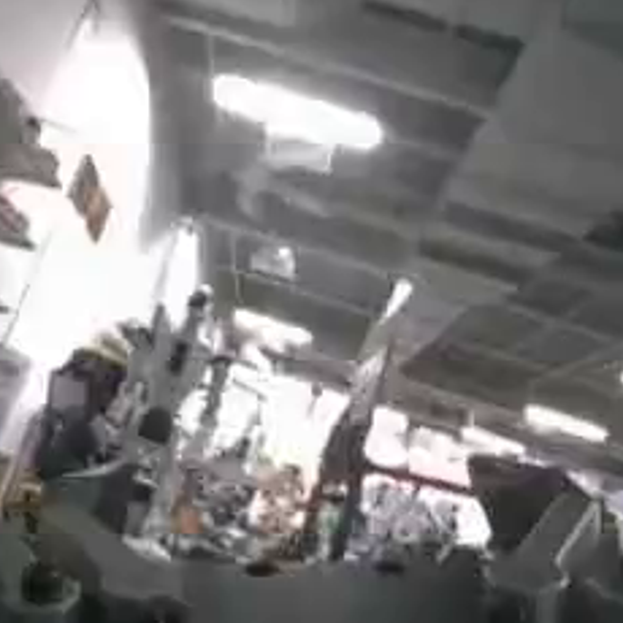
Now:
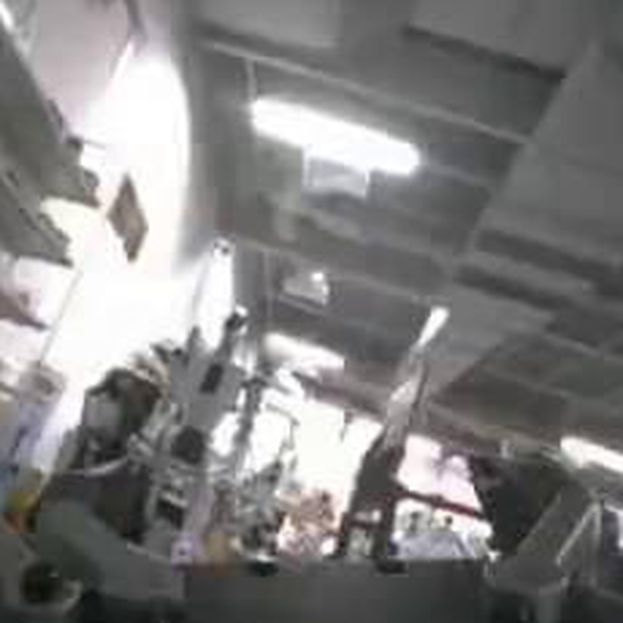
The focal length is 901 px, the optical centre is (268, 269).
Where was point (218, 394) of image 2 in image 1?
[183, 372]
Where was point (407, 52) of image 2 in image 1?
[367, 26]
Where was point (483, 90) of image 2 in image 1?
[443, 63]
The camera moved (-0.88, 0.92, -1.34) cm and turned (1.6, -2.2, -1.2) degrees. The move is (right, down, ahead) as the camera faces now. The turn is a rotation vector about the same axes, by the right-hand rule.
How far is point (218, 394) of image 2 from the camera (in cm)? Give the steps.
In image 1: (183, 372)
Lens distortion: small
Without the rotation = (183, 372) rotated by (-1.6, 2.2, 1.2) degrees = (215, 396)
Parallax in x = 215 − 218 = -3 px, too small to triangulate
Depth ≈ 472.9 cm
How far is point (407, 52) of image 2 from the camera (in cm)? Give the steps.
In image 1: (367, 26)
Lens distortion: small
Without the rotation = (367, 26) rotated by (-1.6, 2.2, 1.2) degrees = (406, 54)
Parallax in y = 54 − 52 = 2 px, too small to triangulate
Depth ≈ 613.0 cm
